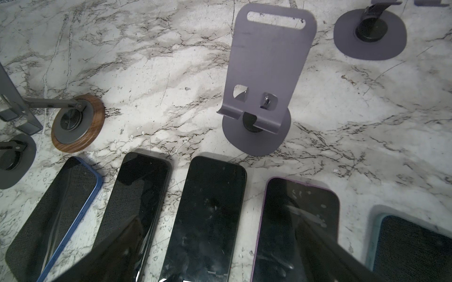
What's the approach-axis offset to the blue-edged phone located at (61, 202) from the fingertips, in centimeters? 9.5
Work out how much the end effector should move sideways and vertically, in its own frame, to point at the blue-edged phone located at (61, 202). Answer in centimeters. 22.4 left; 8.8 down
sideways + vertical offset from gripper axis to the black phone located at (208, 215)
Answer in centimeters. 1.5 left; 6.6 down
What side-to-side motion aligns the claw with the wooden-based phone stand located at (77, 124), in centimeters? 22.6 left
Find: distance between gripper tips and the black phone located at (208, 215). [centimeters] 9.1
